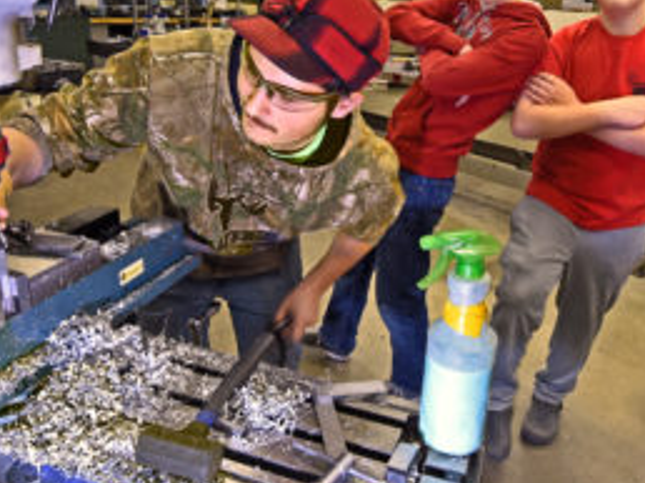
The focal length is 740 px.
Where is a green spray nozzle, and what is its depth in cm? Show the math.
Location: (458, 254)
Endpoints: (416, 284), (498, 244)
Apparent span = √((498 - 416)² + (284 - 244)²) = 91 px
Actual span ≈ 10.2 cm
Distance = focal length · actual span / apparent span = 740 · 10.2 / 91 = 82.9 cm
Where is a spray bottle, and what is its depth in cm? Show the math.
Location: (458, 344)
Endpoints: (453, 454), (463, 231)
Apparent span = √((463 - 453)² + (454 - 231)²) = 223 px
Actual span ≈ 24.6 cm
Distance = focal length · actual span / apparent span = 740 · 24.6 / 223 = 81.6 cm
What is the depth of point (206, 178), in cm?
129.6
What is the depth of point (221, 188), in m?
1.304
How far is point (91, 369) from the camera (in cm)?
93.4
